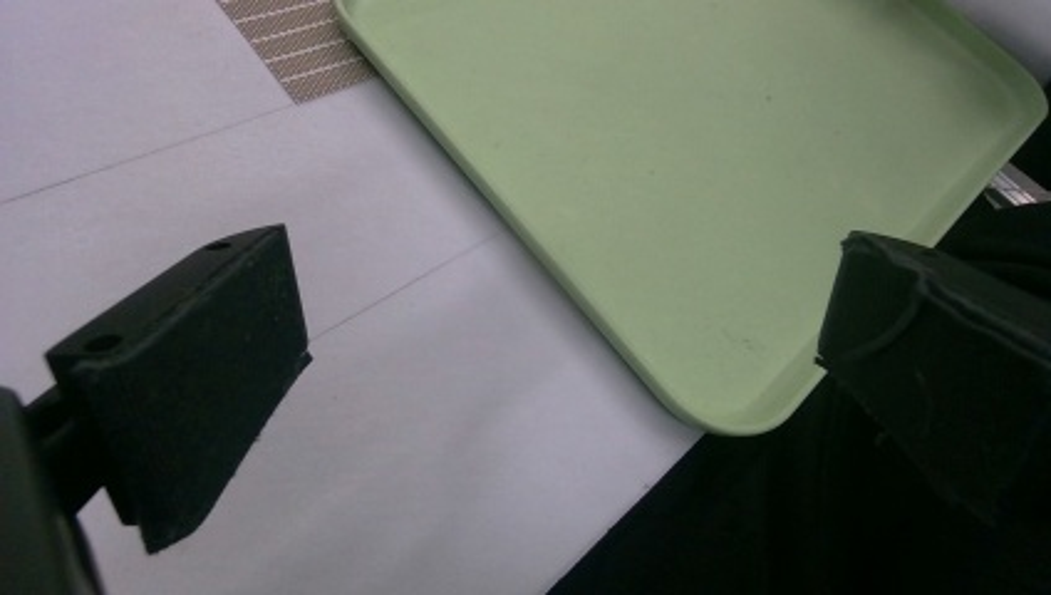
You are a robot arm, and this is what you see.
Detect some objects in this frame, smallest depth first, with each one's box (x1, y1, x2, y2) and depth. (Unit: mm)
1. beige woven placemat: [218, 0, 374, 104], 230 mm
2. green plastic tray: [337, 0, 1046, 434], 249 mm

